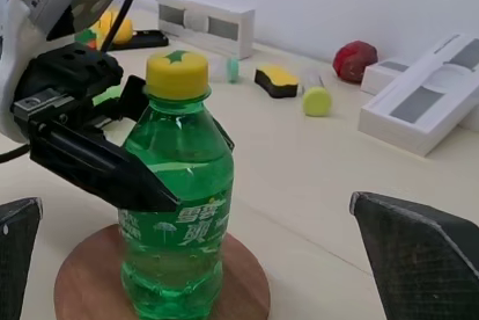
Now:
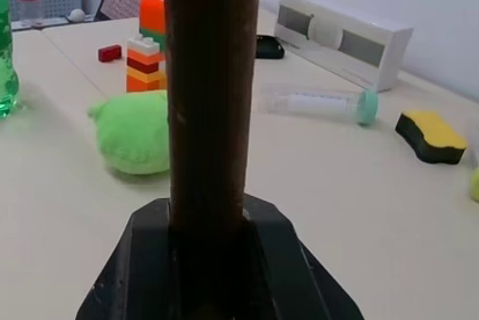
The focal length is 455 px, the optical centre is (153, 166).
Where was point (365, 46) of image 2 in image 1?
[225, 27]
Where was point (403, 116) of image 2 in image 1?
[257, 70]
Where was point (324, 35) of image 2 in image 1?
[196, 23]
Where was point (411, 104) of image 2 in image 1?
[262, 63]
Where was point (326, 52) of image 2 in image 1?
[200, 36]
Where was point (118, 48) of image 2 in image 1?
hidden
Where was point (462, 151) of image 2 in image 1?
[296, 86]
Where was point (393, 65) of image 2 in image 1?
[248, 38]
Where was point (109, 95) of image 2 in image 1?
hidden
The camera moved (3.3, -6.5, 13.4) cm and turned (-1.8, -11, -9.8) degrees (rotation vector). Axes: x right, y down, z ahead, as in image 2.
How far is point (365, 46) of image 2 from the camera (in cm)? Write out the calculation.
In image 1: (225, 27)
Lens distortion: small
Corrected for the turn = (225, 27) rotated by (1.8, 11, 9.8) degrees = (345, 26)
Parallax in x = 345 - 365 = -20 px
Pixels from centre = 345 - 153 = 192 px
Depth = (focal length × move right - pixels from centre × move ahead) / parallax = (455 × 3.3 - 192 × 13.4) / (-20) = (1501.5 - 2572.8) / (-20) = -1071.3 / (-20) = 53.6 cm
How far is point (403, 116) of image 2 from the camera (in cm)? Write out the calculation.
In image 1: (257, 70)
Lens distortion: small
Corrected for the turn = (257, 70) rotated by (1.8, 11, 9.8) degrees = (373, 76)
Parallax in y = 76 - 116 = -40 px
Pixels from centre = 76 - 166 = -90 px
Depth = (focal length × move down - pixels from centre × move ahead) / parallax = (455 × (-6.5) - (-90) × 13.4) / (-40) = (-2957.5 - (-1206)) / (-40) = -1751.5 / (-40) = 43.8 cm
